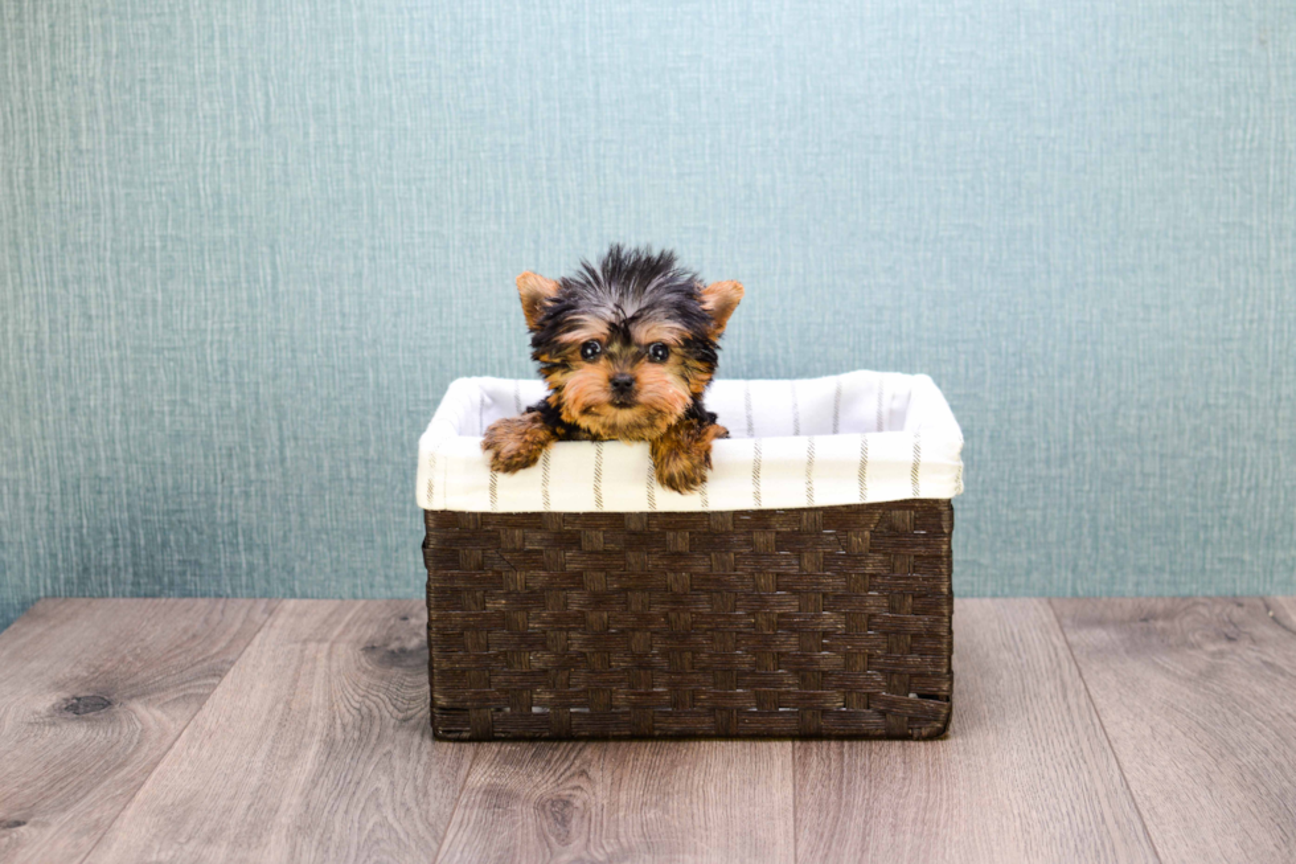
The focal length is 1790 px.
Query: How far does the camera sit from pixel <329, 699>? Say it as you would aloud.
Result: One thousand one hundred fifty-one millimetres.
Query: Between the white fabric liner near <743, 471> and the yorkshire terrier puppy near <622, 361>, what's the distance? Say it as you would aloud.
Result: Ninety-nine millimetres.
Query: What's the distance to the woven wicker basket near <689, 622> from the camera position? Say it as you would aloud.
Result: One thousand sixty-one millimetres.
Query: Distance, pixel <19, 189> to pixel <468, 615>? Say it as you would aloud.
Result: Four hundred ninety-one millimetres.
Query: Pixel <329, 699> is how far from the woven wicker basket near <689, 622>? Say it as you would aloud.
Result: Two hundred fifty-three millimetres.
Query: The yorkshire terrier puppy closer than 2000 millimetres to the lens?
Result: Yep.
Query: i need the depth for the white fabric liner
Say it as you would aloud.
Result: One thousand thirty-four millimetres.
Query: How far does pixel <1026, 189> lie from the point of view of this shot? Say it as you would aloud.
Result: One thousand two hundred sixty-two millimetres.
